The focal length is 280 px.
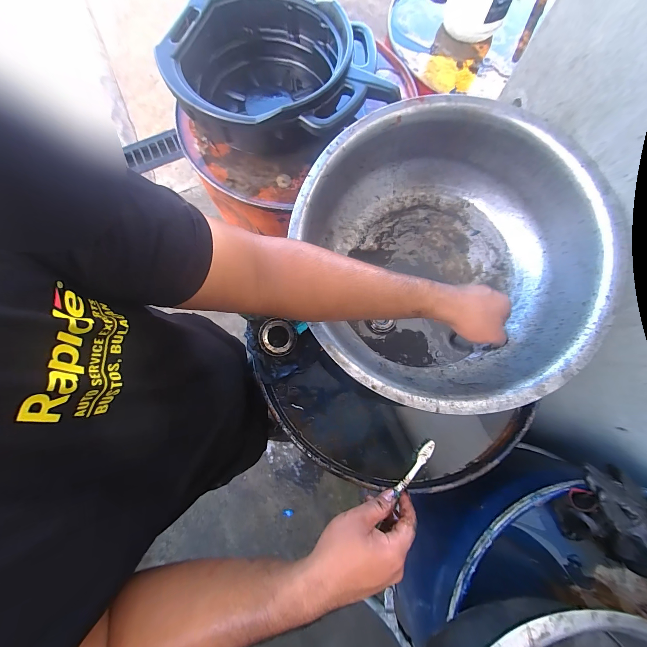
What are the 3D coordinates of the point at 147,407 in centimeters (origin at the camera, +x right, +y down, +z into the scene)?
(-15.0, 7.1, 23.8)

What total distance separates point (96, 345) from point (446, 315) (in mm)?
333

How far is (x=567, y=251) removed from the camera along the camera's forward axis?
1.635 ft

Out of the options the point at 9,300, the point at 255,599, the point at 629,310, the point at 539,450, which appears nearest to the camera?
the point at 9,300

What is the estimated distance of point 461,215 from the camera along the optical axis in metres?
0.60

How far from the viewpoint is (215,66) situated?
26.91 inches

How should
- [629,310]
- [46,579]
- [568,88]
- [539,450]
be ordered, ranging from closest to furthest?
[46,579]
[568,88]
[629,310]
[539,450]

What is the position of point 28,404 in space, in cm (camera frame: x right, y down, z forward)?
(-16.1, 4.4, 15.2)

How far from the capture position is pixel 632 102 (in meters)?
0.39

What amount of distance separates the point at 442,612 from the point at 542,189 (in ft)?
2.42

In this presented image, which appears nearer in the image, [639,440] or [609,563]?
[609,563]

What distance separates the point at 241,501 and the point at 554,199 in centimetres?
148.8

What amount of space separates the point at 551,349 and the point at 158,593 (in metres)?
0.61

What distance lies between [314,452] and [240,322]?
41.35 inches

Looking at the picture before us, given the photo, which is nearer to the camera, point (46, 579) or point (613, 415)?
point (46, 579)

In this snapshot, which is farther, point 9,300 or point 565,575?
point 565,575

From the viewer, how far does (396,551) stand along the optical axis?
28.7 centimetres

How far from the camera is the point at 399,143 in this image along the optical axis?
0.52 m

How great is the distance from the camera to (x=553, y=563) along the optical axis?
0.48 m

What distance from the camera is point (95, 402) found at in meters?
0.19

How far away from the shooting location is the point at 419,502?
66.5 centimetres

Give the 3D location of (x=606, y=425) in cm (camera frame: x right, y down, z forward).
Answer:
(64.1, 23.2, 63.2)

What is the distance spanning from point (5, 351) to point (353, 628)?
58.93 inches
